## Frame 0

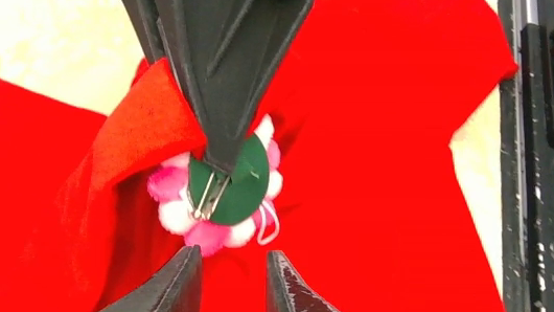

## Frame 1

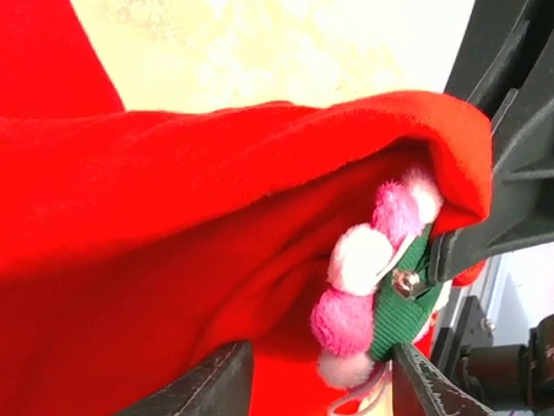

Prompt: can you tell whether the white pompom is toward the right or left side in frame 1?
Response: right

